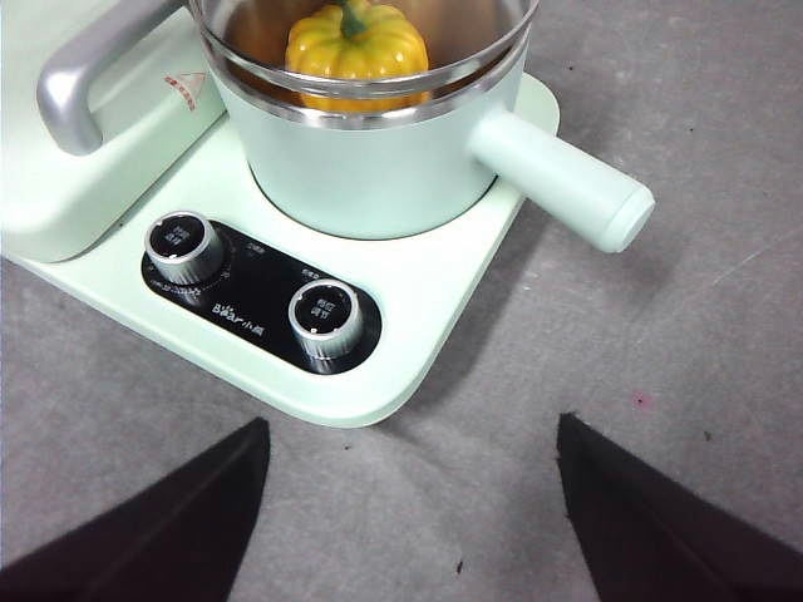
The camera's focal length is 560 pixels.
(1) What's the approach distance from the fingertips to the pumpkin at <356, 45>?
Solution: around 8.9 inches
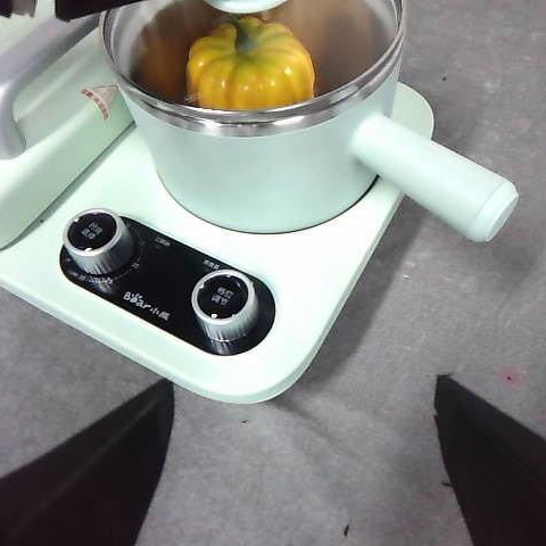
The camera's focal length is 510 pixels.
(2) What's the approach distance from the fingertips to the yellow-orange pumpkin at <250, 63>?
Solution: around 9.0 inches
